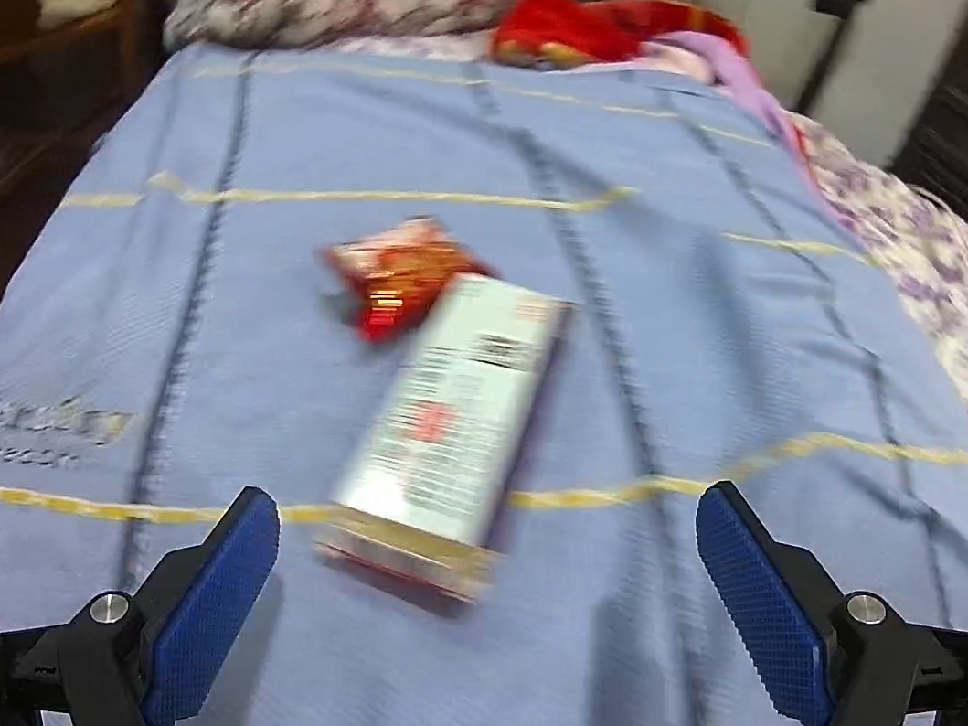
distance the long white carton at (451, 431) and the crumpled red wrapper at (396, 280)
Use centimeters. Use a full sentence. The real-world distance between the long white carton at (451, 431) and the crumpled red wrapper at (396, 280) is approximately 6 centimeters.
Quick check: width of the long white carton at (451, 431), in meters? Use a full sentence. Measured across, the long white carton at (451, 431) comes to 0.04 meters.
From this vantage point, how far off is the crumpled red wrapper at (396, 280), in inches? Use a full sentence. Relative to the camera, the crumpled red wrapper at (396, 280) sits at a depth of 8 inches.
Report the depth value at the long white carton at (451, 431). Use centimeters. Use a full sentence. The z-distance from the camera to the long white carton at (451, 431) is 15 centimeters.
